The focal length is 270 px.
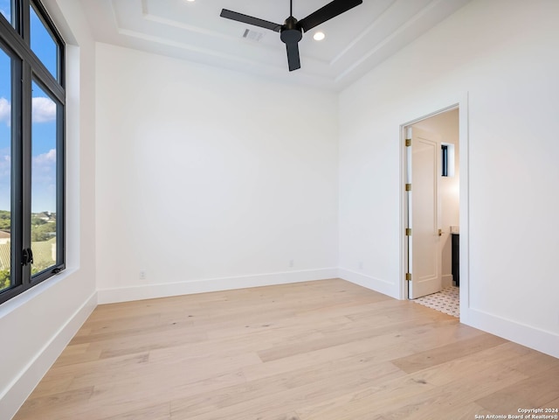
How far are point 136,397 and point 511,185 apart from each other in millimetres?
3354

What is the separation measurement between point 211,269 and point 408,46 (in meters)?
3.97

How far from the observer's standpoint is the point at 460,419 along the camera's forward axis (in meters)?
1.46

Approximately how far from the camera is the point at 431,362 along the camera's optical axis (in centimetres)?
202

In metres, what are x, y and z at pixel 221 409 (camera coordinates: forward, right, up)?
(1.54, -0.34, -1.15)

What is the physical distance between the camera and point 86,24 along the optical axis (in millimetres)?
2920

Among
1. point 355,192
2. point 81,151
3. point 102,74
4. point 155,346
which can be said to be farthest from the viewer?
point 355,192

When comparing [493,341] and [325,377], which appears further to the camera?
[493,341]

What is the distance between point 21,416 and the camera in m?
1.49

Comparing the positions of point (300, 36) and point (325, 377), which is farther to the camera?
point (300, 36)

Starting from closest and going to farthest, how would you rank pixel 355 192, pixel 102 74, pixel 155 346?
pixel 155 346 < pixel 102 74 < pixel 355 192

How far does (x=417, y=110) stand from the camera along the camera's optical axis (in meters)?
3.29

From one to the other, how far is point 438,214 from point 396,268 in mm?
1078

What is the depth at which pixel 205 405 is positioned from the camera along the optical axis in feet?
5.18

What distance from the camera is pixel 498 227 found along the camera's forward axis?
2492 mm

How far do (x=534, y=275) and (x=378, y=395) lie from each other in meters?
1.75

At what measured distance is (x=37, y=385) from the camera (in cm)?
174

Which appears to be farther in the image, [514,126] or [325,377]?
[514,126]

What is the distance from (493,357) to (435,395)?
0.84 meters

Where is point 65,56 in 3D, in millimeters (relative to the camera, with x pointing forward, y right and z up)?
(2666, -2138, 1535)

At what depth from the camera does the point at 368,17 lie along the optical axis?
3.01 m

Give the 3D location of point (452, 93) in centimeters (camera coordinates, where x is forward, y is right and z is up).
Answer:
(288, 187, 126)

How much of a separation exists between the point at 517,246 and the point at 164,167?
400 cm
